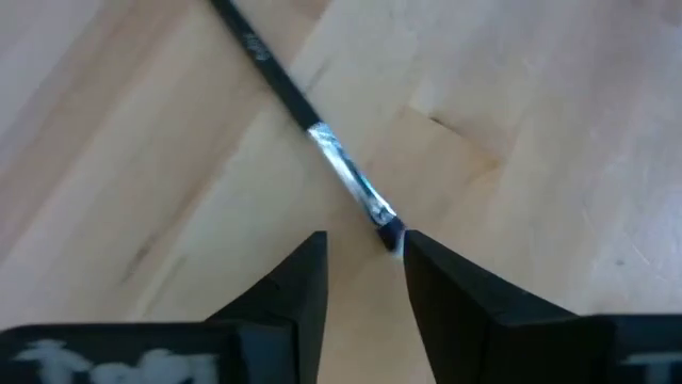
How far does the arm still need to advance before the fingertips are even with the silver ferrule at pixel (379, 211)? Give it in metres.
Something like 0.013 meters.
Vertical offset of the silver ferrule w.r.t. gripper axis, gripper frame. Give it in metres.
It's 0.006 meters up.
